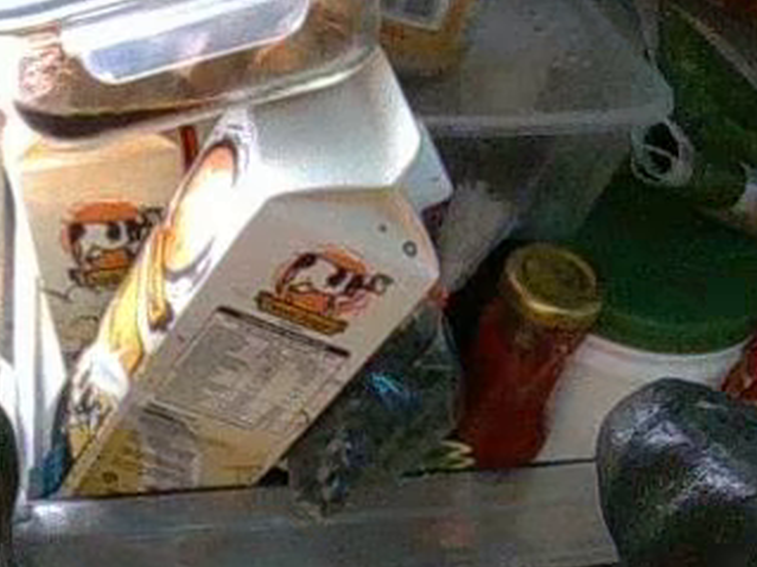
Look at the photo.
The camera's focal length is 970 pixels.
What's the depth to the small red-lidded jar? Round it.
0.36 meters
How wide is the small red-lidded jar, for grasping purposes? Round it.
0.04 meters
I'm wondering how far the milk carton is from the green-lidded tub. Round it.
0.20 meters
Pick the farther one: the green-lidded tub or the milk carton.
The green-lidded tub
